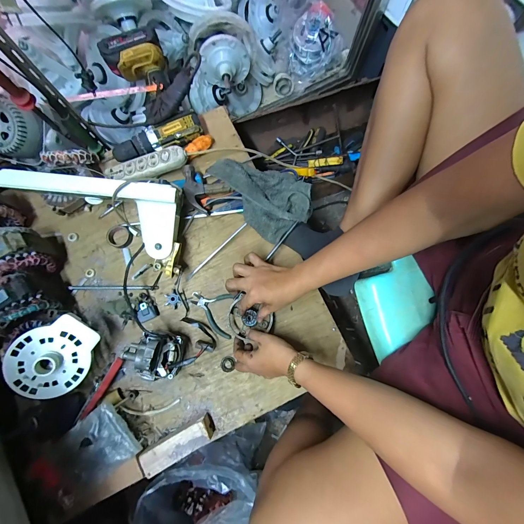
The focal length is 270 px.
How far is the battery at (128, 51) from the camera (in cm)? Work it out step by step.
Edges: (107, 66), (161, 48)
Physical size ≈ 11.7 cm
Apparent size = √((161 - 107)² + (66 - 48)²) = 57 px
Depth = focal length × physical size / apparent size = 270 × 11.7 / 57 = 55.4 cm
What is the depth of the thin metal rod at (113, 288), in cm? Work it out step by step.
Edges: (68, 288), (158, 288)
Physical size ≈ 18.3 cm
Apparent size = 158 - 68 = 90 px
Depth = focal length × physical size / apparent size = 270 × 18.3 / 90 = 54.9 cm
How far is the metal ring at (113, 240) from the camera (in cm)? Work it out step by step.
Edges: (106, 236), (133, 236)
Physical size ≈ 5.6 cm
Apparent size = 133 - 106 = 27 px
Depth = focal length × physical size / apparent size = 270 × 5.6 / 27 = 56.0 cm
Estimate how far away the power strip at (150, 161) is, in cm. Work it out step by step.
Edges: (105, 177), (186, 154)
Physical size ≈ 17.8 cm
Apparent size = √((186 - 105)² + (177 - 154)²) = 84 px
Depth = focal length × physical size / apparent size = 270 × 17.8 / 84 = 57.2 cm
